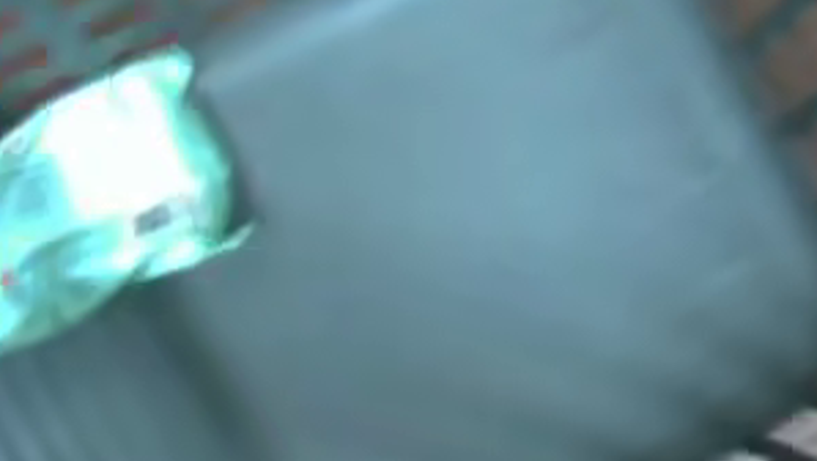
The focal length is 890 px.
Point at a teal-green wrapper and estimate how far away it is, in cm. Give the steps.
Position in the image: (50, 209)
Opposite edges: (10, 134), (94, 309)
Size in pixels = √((94 − 10)² + (309 − 134)²) = 194 px
Actual size ≈ 6.7 cm
Distance from the camera = focal length × actual size / size in pixels = 890 × 6.7 / 194 = 30.7 cm
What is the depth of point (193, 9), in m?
0.307
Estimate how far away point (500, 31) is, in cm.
35.6
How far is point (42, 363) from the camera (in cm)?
32.2
